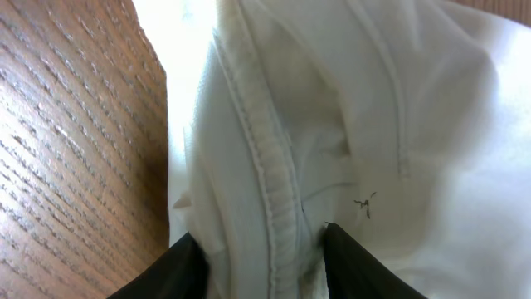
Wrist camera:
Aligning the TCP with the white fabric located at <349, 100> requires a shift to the right.
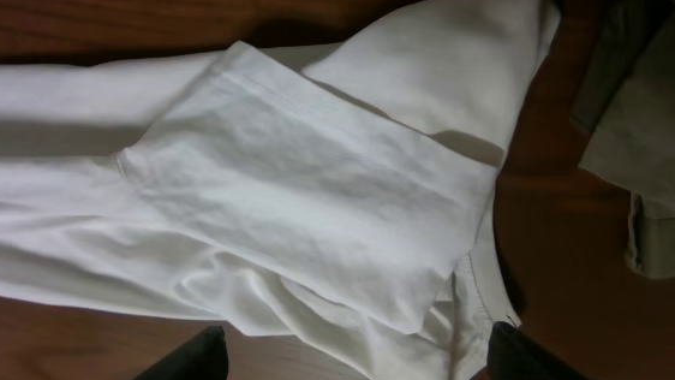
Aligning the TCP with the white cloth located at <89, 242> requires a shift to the left.
